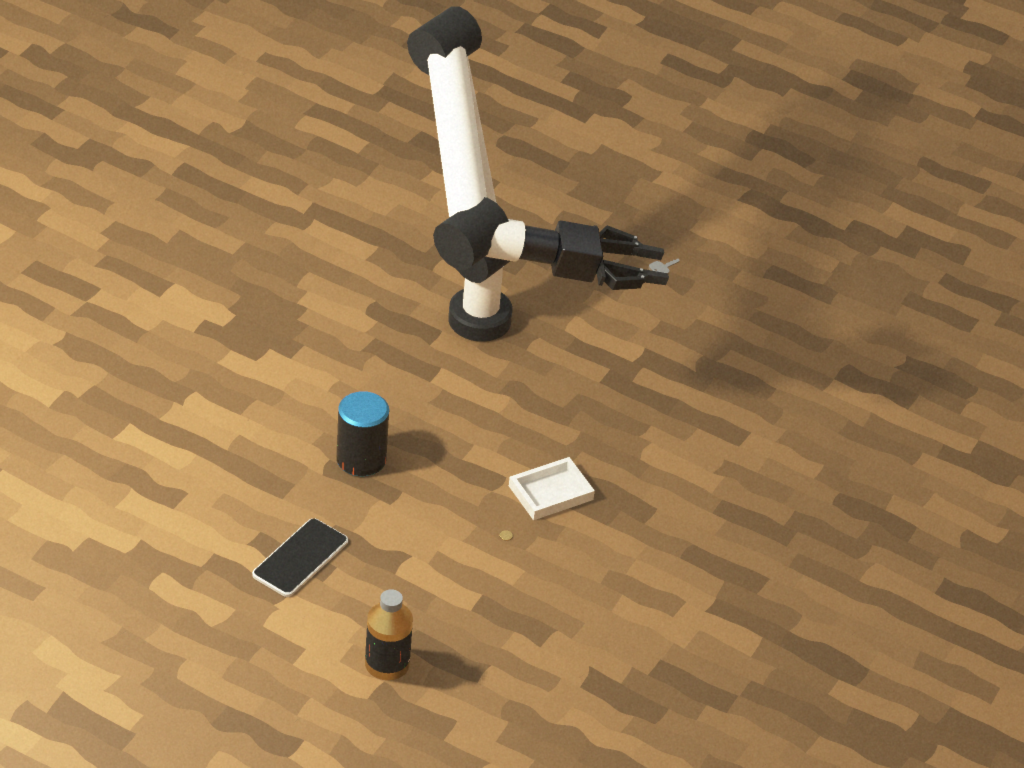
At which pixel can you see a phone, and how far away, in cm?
[300, 557], 410.7 cm

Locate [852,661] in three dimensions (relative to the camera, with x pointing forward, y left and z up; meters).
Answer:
(4.052, -0.478, -0.390)

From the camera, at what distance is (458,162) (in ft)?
13.46

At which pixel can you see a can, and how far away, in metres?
(362,433), 4.178 metres

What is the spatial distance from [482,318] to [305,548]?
0.54 m

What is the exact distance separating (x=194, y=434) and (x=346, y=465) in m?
0.24

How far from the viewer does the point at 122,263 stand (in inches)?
178.98

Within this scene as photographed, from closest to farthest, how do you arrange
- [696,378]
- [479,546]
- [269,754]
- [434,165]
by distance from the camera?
[269,754] < [479,546] < [696,378] < [434,165]

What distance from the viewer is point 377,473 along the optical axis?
425.1 centimetres

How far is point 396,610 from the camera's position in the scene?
12.771 feet

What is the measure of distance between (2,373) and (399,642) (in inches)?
32.90

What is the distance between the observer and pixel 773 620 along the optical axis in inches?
161.31

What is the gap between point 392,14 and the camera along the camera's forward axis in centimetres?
507.3

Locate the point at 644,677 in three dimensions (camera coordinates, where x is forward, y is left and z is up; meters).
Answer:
(4.002, -0.184, -0.407)

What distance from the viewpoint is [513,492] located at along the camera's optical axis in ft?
13.92

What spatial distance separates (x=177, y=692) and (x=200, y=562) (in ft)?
0.79

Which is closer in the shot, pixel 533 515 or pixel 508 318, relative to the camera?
pixel 533 515

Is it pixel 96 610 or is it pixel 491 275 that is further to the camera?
pixel 491 275

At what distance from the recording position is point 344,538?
13.584 feet
